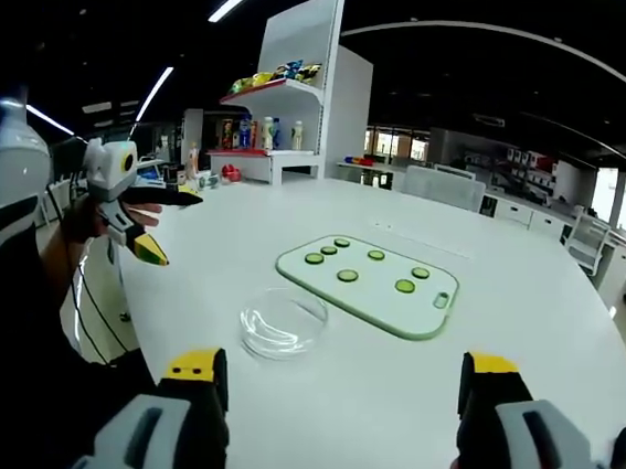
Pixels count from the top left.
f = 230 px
the spot at (x=411, y=366) depth - 0.202 m
range the spot at (x=460, y=267) to the spot at (x=411, y=366) - 0.295 m
viewer distance to the spot at (x=460, y=267) - 0.405 m
the spot at (x=301, y=355)–the spot at (x=193, y=309) distance - 0.163 m
the spot at (x=284, y=53) distance from the spot at (x=278, y=70) - 0.475 m
